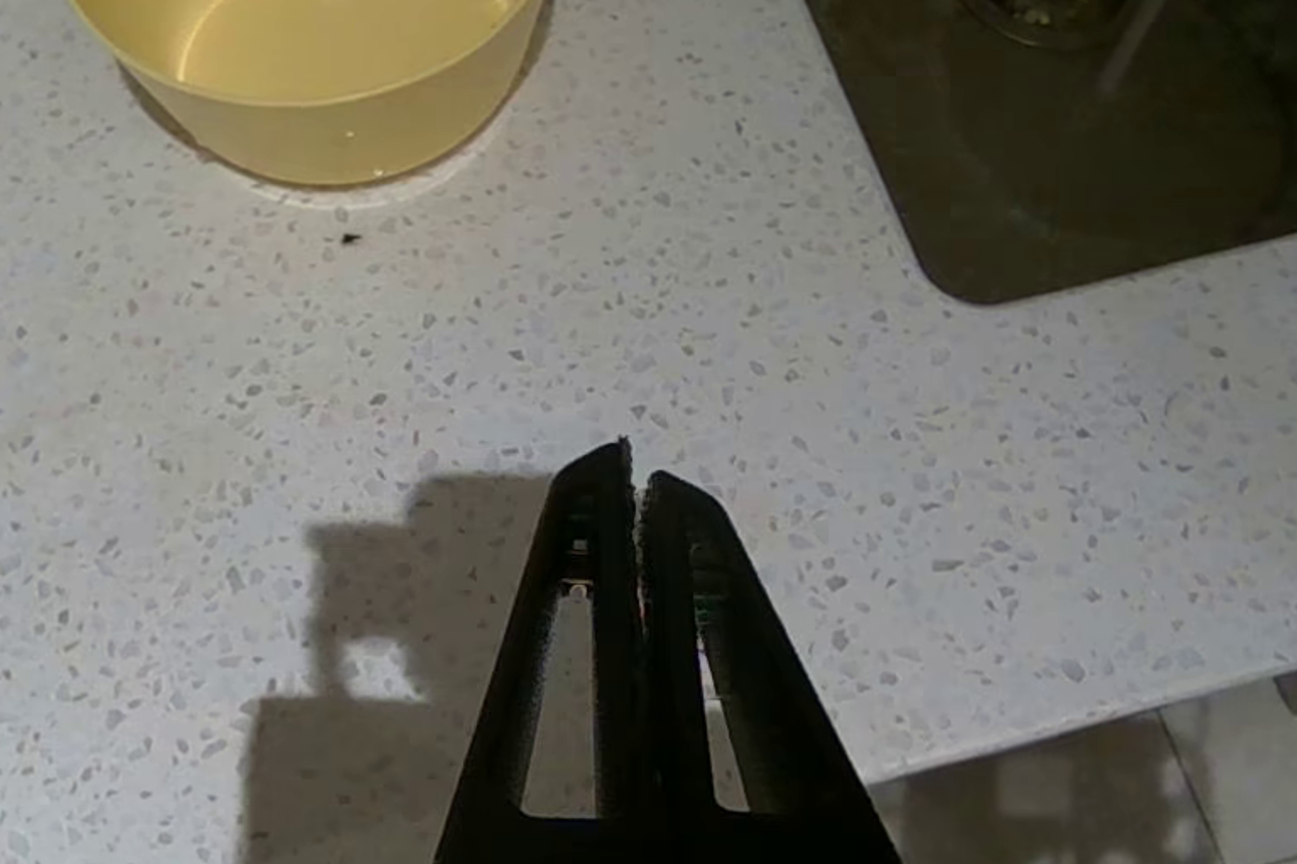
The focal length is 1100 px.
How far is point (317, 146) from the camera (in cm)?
26.1
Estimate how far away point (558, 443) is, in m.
0.259
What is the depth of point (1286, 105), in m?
0.278
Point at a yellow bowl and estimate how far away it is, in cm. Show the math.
Location: (318, 34)
Edges: (112, 49), (525, 49)
Size in pixels = 525 - 112 = 413 px
Actual size: about 10.1 cm
Depth = focal length * actual size / size in pixels = 1100 * 10.1 / 413 = 26.9 cm
